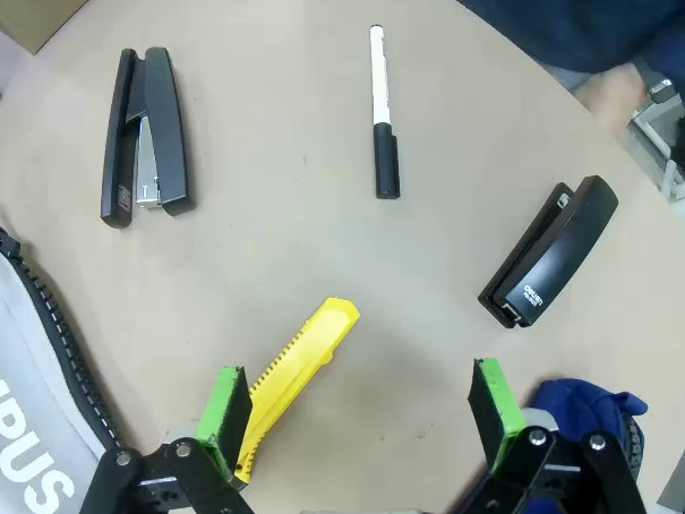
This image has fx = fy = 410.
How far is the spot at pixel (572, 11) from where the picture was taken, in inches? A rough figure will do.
11 inches
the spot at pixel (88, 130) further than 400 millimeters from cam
no
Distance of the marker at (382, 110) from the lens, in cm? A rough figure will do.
27 centimeters
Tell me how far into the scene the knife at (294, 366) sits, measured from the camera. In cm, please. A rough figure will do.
23 centimeters
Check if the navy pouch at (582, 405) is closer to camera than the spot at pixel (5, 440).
no
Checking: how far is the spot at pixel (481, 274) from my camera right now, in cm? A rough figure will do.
27 centimeters
